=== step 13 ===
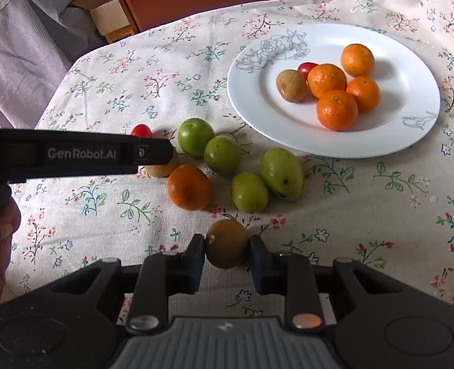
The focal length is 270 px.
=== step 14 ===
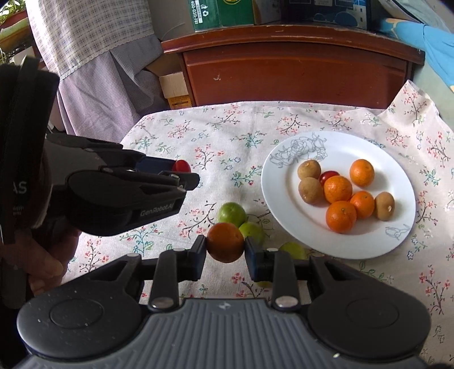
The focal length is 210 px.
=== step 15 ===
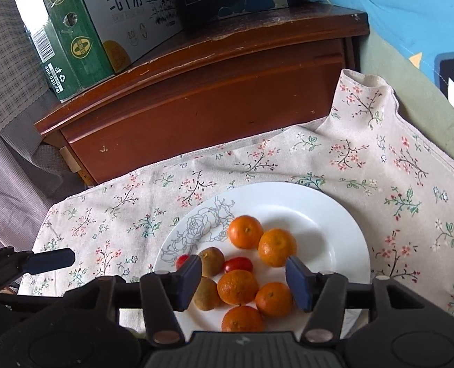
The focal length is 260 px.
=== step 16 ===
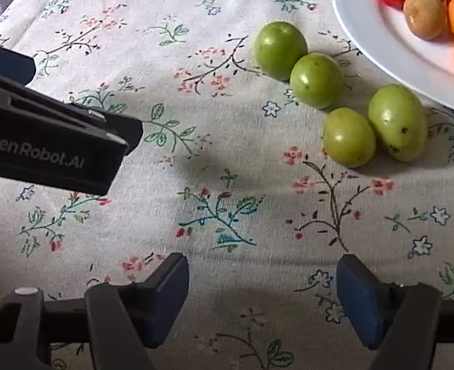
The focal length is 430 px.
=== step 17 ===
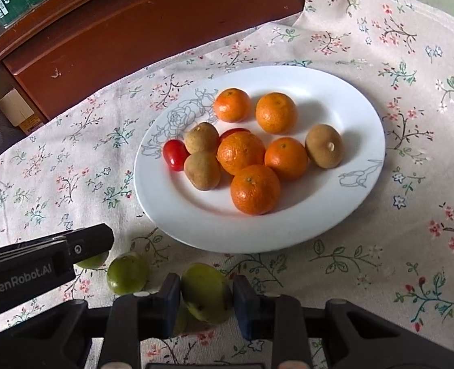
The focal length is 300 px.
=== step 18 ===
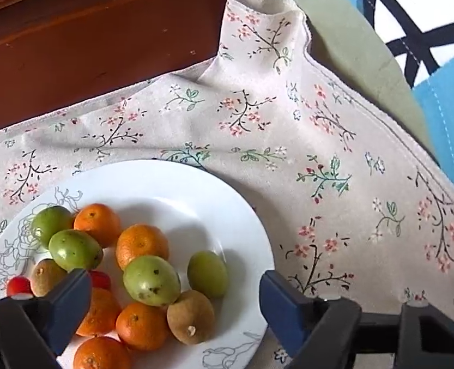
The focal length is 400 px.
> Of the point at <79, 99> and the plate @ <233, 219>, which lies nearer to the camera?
plate @ <233, 219>
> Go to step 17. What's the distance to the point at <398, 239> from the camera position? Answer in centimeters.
16.5
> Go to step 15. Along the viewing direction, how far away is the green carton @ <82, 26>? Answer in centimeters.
23.5
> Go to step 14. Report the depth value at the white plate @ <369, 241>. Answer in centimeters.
17.0
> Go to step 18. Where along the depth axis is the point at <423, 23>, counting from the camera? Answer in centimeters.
16.4
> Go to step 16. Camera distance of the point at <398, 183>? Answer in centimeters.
18.7
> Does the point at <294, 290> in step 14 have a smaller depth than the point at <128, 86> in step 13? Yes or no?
yes
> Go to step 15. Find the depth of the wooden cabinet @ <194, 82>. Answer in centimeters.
30.9
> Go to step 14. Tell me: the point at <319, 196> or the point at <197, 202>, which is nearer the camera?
point at <319, 196>
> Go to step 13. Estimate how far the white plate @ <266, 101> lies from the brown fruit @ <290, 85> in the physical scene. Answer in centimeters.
2.9
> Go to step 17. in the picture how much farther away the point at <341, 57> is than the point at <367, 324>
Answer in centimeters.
22.5
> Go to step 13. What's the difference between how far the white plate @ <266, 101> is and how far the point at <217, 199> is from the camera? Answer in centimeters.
3.3
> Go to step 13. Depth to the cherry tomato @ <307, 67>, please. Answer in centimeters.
22.8
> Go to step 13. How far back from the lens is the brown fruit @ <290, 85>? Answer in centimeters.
21.4
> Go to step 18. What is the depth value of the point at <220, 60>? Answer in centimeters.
37.9
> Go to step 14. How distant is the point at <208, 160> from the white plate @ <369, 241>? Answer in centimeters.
23.8
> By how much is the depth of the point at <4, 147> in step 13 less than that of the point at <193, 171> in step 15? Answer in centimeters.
27.6
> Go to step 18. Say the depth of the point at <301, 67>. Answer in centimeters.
28.1
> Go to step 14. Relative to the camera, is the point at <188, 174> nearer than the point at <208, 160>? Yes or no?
yes
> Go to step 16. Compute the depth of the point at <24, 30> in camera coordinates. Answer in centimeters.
31.7
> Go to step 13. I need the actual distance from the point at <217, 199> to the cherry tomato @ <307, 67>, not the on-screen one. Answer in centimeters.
14.4
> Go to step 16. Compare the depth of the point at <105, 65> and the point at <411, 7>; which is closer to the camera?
point at <411, 7>
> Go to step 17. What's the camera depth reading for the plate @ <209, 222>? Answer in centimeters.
20.2
